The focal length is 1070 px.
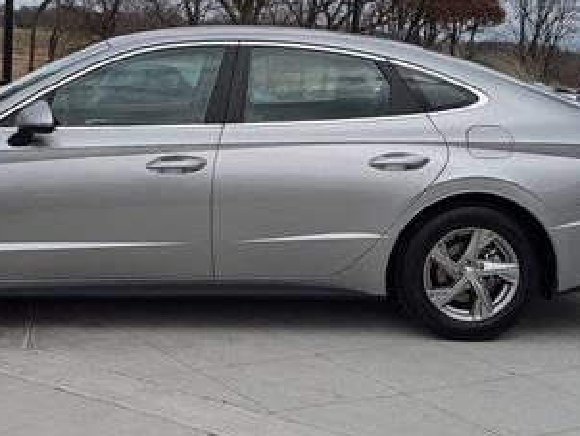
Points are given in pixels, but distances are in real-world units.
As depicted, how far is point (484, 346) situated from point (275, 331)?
1.07m

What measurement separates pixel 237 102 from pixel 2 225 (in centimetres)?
134

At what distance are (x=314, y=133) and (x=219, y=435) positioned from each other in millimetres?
1908

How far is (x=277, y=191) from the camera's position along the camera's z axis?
539 centimetres

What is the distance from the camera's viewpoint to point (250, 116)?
5.50 m

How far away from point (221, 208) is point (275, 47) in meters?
0.93

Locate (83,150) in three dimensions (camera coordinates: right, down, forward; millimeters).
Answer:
(-1030, -336, 5278)

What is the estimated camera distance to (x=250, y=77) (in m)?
5.55

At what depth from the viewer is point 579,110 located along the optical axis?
587 centimetres

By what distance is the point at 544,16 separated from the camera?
2563 inches

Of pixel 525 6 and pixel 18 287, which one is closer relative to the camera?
pixel 18 287

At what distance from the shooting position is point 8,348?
5.11 meters

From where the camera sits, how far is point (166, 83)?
5500 mm

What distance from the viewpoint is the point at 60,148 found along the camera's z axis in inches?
207

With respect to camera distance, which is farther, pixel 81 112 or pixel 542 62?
pixel 542 62

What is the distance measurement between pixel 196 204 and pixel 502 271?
1.62 m

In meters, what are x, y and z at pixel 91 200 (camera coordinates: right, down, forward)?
(-0.98, -0.09, 5.25)

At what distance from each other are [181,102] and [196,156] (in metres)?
0.33

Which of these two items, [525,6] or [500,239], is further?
[525,6]

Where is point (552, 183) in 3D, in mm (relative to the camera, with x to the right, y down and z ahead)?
(1325, -178, 5622)

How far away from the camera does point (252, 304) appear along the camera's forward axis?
20.4 feet
